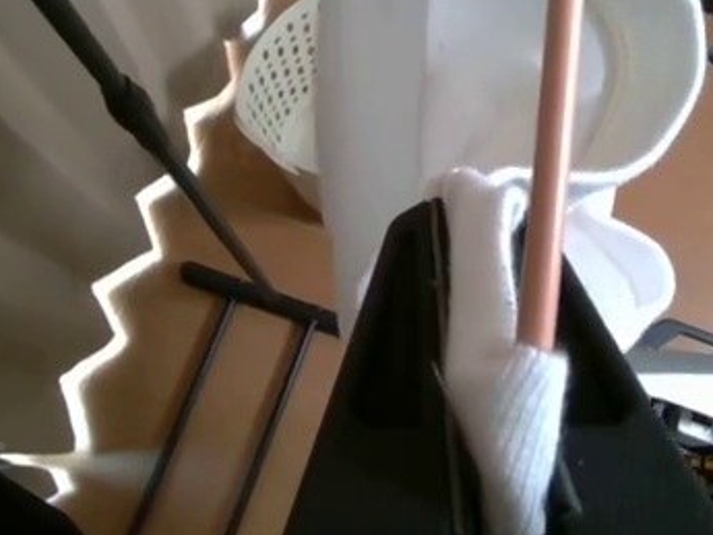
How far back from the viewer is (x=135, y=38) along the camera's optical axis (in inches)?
42.51

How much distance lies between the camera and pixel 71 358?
4.213ft

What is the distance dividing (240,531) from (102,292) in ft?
1.711

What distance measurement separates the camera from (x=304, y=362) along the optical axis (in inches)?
52.11

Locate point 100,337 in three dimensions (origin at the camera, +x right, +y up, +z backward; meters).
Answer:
(-0.503, -0.139, -1.374)

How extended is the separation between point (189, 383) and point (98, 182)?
0.420m

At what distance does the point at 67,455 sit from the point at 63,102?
2.255 ft

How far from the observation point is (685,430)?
1.023 meters

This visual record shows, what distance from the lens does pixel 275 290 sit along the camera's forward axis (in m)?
1.369

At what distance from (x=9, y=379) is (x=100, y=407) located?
10.45 inches

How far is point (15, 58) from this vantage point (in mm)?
857

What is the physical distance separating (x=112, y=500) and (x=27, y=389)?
27.4 cm

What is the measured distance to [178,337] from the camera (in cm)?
136.6

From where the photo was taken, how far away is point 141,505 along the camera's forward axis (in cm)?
127.8

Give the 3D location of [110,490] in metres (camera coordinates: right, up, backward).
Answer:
(-0.454, -0.416, -1.292)

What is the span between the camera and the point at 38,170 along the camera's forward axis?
3.271ft

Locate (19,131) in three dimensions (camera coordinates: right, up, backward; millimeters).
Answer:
(-445, 182, -922)

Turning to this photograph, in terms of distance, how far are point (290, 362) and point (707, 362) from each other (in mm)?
753
